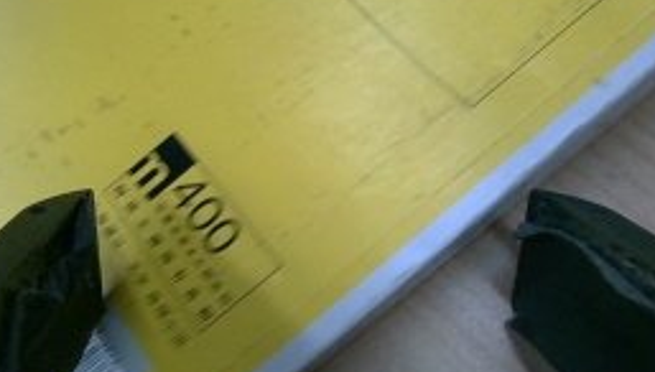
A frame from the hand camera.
Query: Report the depth value at the surface at (11, 67). Give it in millimeters. Reply in plain English.
Result: In camera coordinates, the surface at (11, 67) has a depth of 114mm.
Query: Find the distance between the surface at (11, 67) and the surface at (396, 194). Give it in millimeters. Reply in plain English.
Result: The Euclidean distance from the surface at (11, 67) to the surface at (396, 194) measures 88mm.
Query: 60mm — is the surface at (256, 87) closer than that to the camera? True or false?
Result: False
Query: Which of the surface at (577, 220) or the surface at (39, 113) is the shorter distance from the camera? Reply in plain English.
Result: From the camera's viewpoint, the closer of the surface at (577, 220) and the surface at (39, 113) is the surface at (577, 220).
Query: In this picture, how far from the camera is the surface at (521, 154)? Give it in millimeters. Reply in plain English.
Result: From the viewpoint of this photo, the surface at (521, 154) is 94mm away.
Query: Give me the depth of the surface at (396, 194). Give it in millimeters. Reply in plain English.
Result: As far as I can tell, the surface at (396, 194) is 90mm from the camera.
Query: How much distance lies between the surface at (521, 154) and the surface at (577, 220), point to point? Give it in millimeters. Reply in plain English.
Result: In the real scene, the surface at (521, 154) and the surface at (577, 220) are separated by 19mm, point to point.
Query: Depth estimate for the surface at (539, 194), please. Give it in millimeters. Reply in plain English.
Result: In this image, the depth of the surface at (539, 194) is roughly 85mm.
